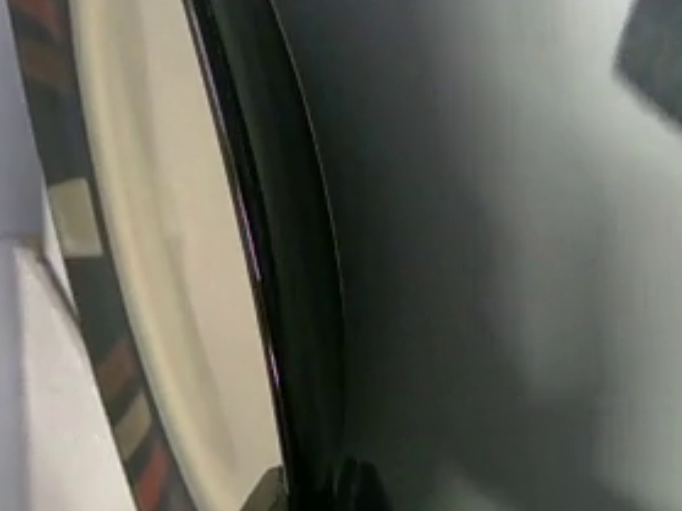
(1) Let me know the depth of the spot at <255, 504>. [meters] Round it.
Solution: 0.12 metres.
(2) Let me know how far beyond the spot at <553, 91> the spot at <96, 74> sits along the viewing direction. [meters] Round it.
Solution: 0.12 metres.
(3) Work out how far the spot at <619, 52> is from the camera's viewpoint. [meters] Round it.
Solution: 0.12 metres.
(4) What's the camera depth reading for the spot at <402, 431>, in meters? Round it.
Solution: 0.18 metres.
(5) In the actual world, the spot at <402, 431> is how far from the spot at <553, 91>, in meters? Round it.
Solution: 0.07 metres.
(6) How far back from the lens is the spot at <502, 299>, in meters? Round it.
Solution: 0.15 metres.
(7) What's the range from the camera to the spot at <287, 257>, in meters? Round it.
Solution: 0.13 metres.
